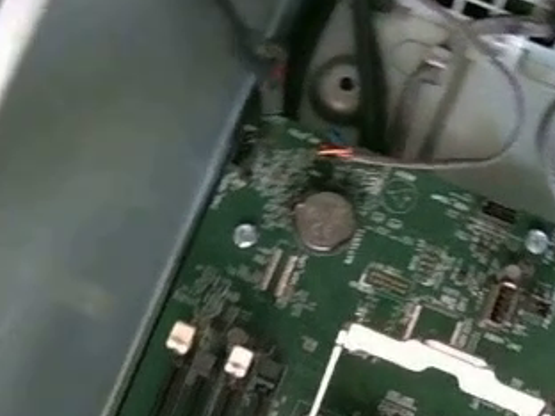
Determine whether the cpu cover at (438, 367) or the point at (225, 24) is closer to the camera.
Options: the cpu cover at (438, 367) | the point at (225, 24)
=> the point at (225, 24)
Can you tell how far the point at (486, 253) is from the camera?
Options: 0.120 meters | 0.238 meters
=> 0.238 meters
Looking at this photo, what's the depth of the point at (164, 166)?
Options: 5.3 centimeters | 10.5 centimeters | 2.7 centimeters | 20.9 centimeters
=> 20.9 centimeters
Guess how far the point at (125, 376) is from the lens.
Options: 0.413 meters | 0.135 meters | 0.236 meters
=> 0.236 meters
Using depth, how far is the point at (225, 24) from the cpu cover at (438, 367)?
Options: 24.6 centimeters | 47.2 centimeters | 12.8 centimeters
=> 12.8 centimeters
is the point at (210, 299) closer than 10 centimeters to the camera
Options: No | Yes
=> No
